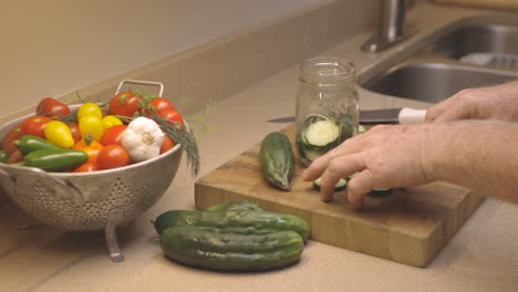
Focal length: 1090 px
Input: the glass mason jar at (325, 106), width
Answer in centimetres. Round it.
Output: 9
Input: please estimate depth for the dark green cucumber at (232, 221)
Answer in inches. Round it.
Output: 55
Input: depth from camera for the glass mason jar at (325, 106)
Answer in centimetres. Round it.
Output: 165
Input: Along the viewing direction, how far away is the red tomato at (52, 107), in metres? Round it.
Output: 1.47
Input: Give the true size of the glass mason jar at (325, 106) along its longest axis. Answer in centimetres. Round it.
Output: 17
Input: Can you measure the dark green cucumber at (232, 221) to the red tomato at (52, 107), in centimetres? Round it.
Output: 29
